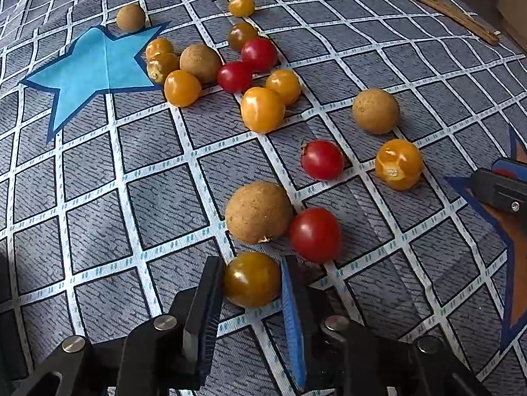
If pixel rows were numbered from the bottom of the photo upward, which of the red tomato at pixel column 315, row 233 or the orange tomato at pixel column 397, row 162 would sit on a higher-numbered row?
the orange tomato
Reading the picture downward from its upper edge, which comes last, the red tomato at pixel column 315, row 233 or the orange tomato at pixel column 397, row 162?
the red tomato
If a cloth is pulled across the picture starting from the left edge, which gets covered first: the orange tomato at pixel column 397, row 162 or the red tomato at pixel column 315, row 233?
the red tomato
